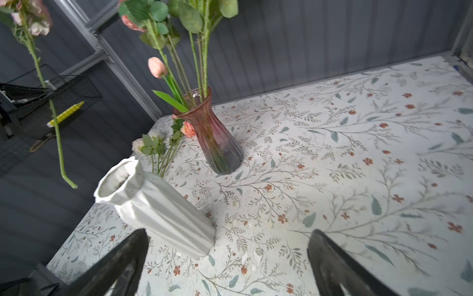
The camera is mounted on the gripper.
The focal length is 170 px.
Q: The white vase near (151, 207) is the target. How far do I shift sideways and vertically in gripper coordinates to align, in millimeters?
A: left by 108 mm / down by 97 mm
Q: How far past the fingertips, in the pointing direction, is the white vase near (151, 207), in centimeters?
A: about 11.7 cm
